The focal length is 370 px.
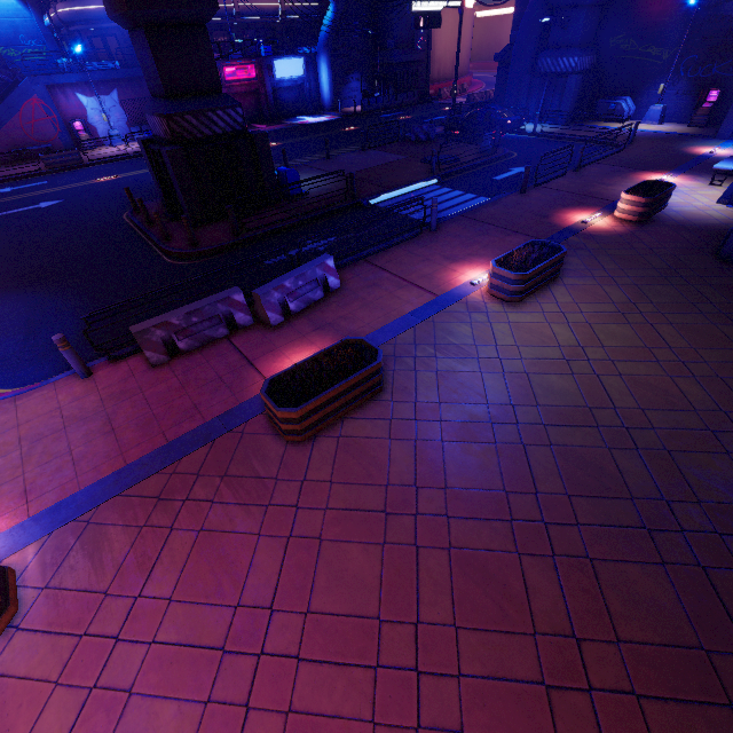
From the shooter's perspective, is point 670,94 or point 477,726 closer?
point 477,726

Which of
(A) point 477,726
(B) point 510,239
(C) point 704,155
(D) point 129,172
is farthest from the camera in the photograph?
(D) point 129,172

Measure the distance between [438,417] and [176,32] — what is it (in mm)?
15576

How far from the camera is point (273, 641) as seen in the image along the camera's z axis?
425 centimetres

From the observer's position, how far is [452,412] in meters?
6.68

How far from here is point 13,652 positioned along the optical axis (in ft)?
14.1

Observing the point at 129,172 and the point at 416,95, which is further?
the point at 416,95

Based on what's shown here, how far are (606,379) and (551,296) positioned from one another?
10.2 ft

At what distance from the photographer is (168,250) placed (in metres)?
13.0

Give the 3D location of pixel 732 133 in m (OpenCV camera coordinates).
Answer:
(20.16, -12.84, 20.19)

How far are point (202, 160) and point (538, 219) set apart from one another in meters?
12.7

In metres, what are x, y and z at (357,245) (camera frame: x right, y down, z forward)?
(-0.30, -4.26, 12.91)

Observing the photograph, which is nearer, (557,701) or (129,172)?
(557,701)

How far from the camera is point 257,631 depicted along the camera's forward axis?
4332 millimetres

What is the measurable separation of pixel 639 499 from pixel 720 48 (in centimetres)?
3115

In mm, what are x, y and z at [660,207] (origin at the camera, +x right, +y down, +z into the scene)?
(10314, -5569, 12867)

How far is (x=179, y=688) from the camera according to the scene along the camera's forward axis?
13.1 feet

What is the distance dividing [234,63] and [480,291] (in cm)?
3665

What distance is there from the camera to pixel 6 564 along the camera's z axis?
16.7 ft

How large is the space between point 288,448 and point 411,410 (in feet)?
7.59

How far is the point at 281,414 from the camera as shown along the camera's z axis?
5.85 meters

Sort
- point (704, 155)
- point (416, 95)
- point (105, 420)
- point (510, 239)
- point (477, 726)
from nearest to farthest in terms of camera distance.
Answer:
point (477, 726) → point (105, 420) → point (510, 239) → point (704, 155) → point (416, 95)

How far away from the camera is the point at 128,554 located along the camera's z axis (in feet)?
16.7
